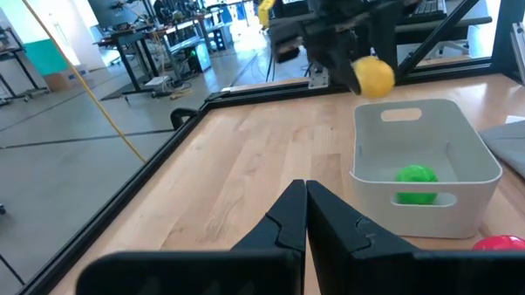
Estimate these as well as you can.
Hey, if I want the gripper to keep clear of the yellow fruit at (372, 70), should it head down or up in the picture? Down.
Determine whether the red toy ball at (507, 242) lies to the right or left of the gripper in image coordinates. Right.
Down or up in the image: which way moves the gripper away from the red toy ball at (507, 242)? Up.
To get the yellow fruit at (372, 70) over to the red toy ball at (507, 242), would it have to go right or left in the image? Right.
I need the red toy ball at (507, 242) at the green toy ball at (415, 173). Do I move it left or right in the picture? Left.
